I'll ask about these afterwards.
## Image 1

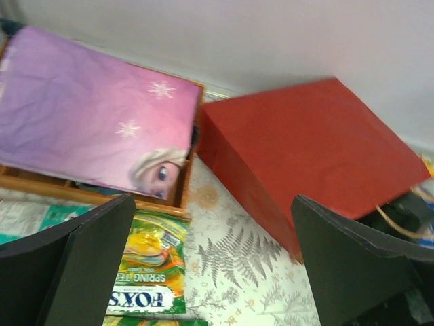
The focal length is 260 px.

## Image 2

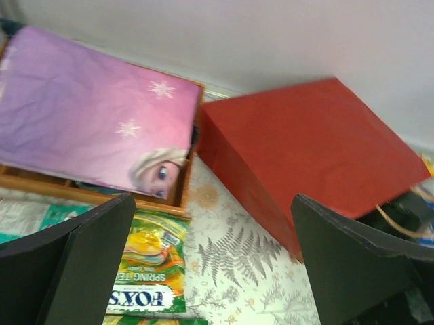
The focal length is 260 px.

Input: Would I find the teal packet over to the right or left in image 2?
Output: Left.
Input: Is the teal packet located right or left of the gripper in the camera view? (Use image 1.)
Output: Left.
